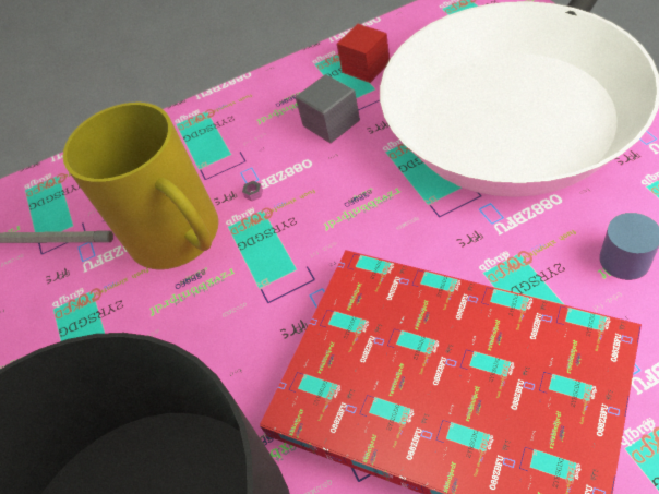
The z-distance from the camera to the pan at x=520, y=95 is 0.60m.
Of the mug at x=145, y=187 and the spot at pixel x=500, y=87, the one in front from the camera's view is the mug at x=145, y=187.
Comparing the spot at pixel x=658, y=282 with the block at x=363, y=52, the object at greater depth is the block at x=363, y=52.
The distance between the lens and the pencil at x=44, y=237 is 0.58m.
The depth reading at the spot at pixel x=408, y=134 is 0.57m.
